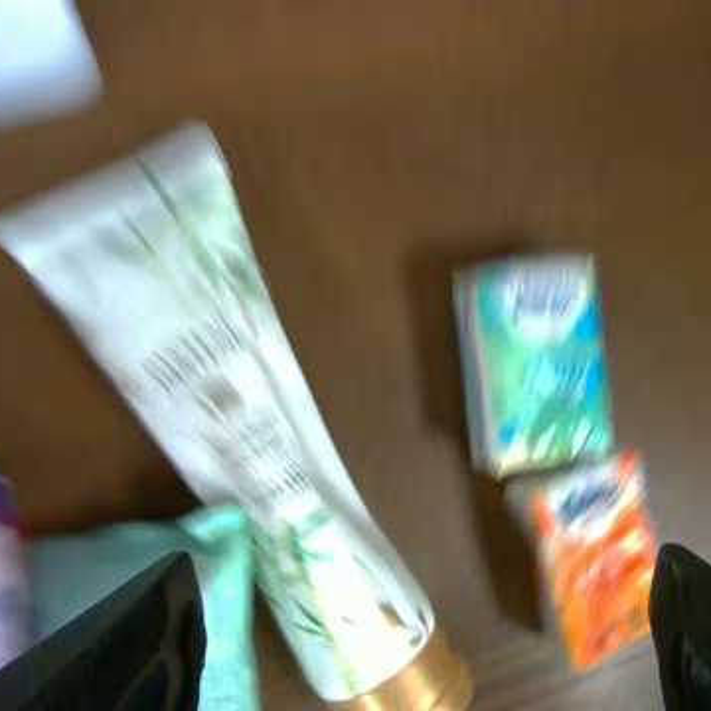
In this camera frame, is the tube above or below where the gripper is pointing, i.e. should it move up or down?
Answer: up
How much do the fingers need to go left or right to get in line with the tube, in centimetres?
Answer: left: 8.1cm
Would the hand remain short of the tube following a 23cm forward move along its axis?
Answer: no
